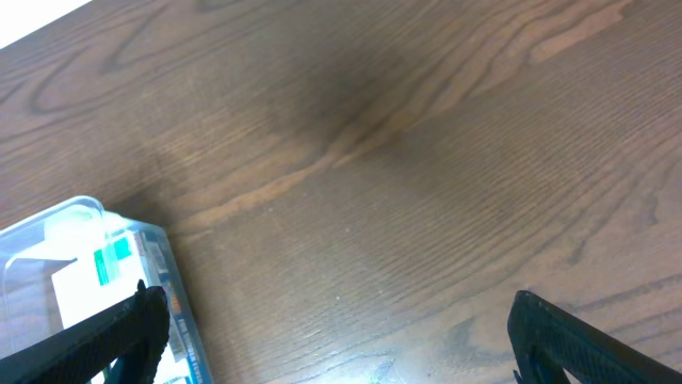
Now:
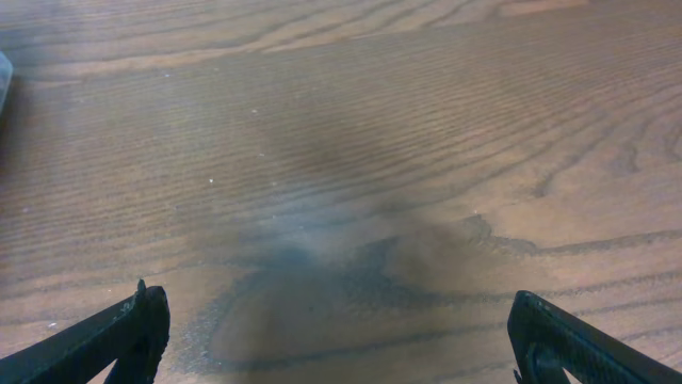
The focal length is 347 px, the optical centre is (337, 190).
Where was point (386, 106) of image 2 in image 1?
[446, 201]
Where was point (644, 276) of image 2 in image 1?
[653, 316]
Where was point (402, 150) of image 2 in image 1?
[466, 243]
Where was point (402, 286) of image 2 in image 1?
[483, 351]
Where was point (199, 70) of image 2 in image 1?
[293, 198]
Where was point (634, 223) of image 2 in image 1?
[649, 272]
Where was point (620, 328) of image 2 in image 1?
hidden
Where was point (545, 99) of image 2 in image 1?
[578, 163]
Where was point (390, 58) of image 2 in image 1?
[440, 146]
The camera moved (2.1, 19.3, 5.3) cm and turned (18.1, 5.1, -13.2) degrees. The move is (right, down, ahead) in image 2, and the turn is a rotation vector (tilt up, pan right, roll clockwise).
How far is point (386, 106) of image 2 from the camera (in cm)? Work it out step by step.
In image 1: (446, 201)
Lens distortion: small
With the camera's turn undone = (446, 201) rotated by (-18.1, -5.1, 13.2) degrees = (401, 336)
Disparity in y = 336 - 106 = 230 px
Pixels from centre = 336 - 190 = 146 px
Depth = (focal length · move down - pixels from centre · move ahead) / disparity = (347 · 19.3 - 146 · 5.3) / 230 = (6697.1 - 773.8) / 230 = 5923.3 / 230 = 25.8 cm
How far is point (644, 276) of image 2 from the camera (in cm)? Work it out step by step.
In image 1: (653, 316)
Lens distortion: small
With the camera's turn undone = (653, 316) rotated by (-18.1, -5.1, 13.2) degrees = (608, 526)
Disparity in y = 526 - 276 = 250 px
Pixels from centre = 526 - 190 = 336 px
Depth = (focal length · move down - pixels from centre · move ahead) / disparity = (347 · 19.3 - 336 · 5.3) / 250 = (6697.1 - 1780.8) / 250 = 4916.3 / 250 = 19.7 cm
